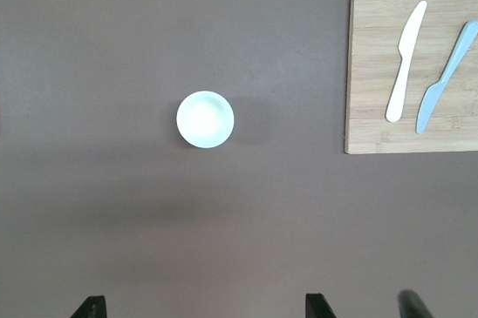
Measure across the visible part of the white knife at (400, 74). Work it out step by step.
Physical span ≈ 16.9 cm
Edge pixels: (390, 121), (417, 4)
Span in pixels = √((417 - 390)² + (121 - 4)²) = 120 px
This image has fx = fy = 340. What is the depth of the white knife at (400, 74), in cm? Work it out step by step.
Distance = focal length × physical span / span in pixels = 340 × 16.9 / 120 = 47.9 cm
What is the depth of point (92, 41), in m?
0.507
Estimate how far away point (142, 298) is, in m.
0.596
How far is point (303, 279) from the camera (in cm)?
58.6
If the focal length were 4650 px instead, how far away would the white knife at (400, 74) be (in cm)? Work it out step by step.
Distance = focal length × physical span / span in pixels = 4650 × 16.9 / 120 = 654.9 cm
